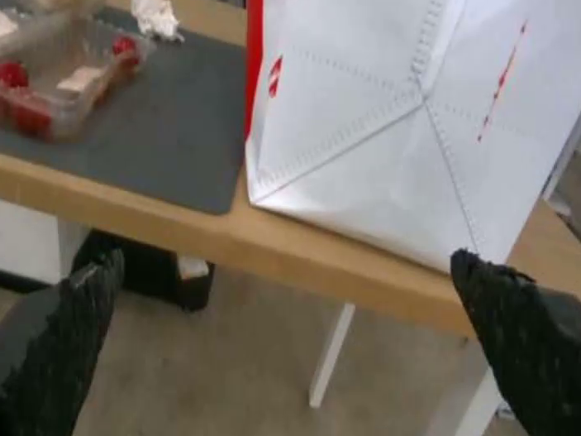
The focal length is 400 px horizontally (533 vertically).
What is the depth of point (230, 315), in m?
1.43
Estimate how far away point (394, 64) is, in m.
0.26
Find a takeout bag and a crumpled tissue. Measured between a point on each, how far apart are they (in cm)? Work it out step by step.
Takeout bag: at (421, 91), depth ≈ 26.4 cm
Crumpled tissue: at (154, 15), depth ≈ 55.9 cm
Gap in the image plane ≈ 30.7 cm
Depth gap = 55.9 − 26.4 = 29.5 cm
Distance = √(gap in the image plane² + depth gap²) = √(30.7² + 29.5²) = 42.6 cm
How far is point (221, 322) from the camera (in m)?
1.40
